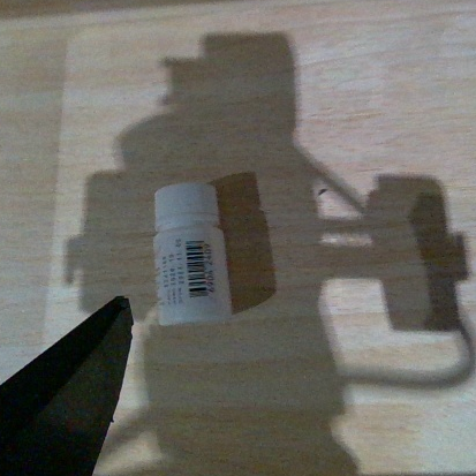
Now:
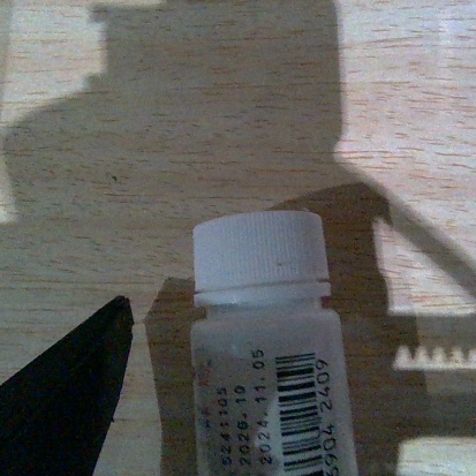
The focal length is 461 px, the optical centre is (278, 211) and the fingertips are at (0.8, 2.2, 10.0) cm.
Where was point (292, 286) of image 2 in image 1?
[194, 215]
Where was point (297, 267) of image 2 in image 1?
[197, 207]
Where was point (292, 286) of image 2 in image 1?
[194, 215]
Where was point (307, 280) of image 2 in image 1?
[202, 212]
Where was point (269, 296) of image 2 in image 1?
[184, 219]
